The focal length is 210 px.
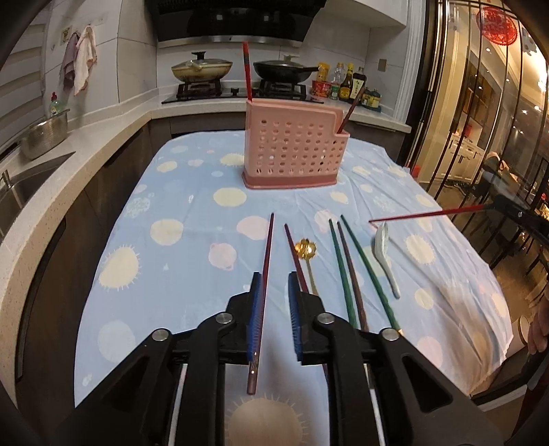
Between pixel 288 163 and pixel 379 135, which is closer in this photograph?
pixel 288 163

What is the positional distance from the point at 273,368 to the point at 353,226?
0.235 meters

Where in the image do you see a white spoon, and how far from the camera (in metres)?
[383,247], 0.266 metres

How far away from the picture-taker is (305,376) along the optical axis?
150mm

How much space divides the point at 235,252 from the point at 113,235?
0.618ft

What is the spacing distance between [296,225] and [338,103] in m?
1.035

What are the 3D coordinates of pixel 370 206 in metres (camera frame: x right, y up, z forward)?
(0.176, 0.029, 0.361)

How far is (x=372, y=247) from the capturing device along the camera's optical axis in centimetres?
28.3

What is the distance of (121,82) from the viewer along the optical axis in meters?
0.538

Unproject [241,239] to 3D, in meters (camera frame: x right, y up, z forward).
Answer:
(-0.043, -0.021, 0.267)

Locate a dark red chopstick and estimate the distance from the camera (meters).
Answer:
[266, 261], 0.244 meters

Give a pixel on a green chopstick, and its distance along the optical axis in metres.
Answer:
[339, 259], 0.256 metres

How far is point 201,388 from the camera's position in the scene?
0.134 ft

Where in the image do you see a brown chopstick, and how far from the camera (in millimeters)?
(351, 270), 243 millimeters

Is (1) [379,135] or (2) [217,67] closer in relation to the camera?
(2) [217,67]

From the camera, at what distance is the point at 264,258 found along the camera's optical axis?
24.7 cm

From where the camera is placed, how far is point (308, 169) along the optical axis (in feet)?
1.186

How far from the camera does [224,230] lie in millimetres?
274

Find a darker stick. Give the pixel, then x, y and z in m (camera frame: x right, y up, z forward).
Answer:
(351,109), at (0.149, 0.219, 0.350)

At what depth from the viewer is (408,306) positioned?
0.209 meters

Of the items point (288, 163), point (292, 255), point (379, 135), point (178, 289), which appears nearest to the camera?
point (178, 289)

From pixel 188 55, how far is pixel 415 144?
4.758 ft

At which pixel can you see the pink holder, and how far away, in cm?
[292,154], 33.1 cm
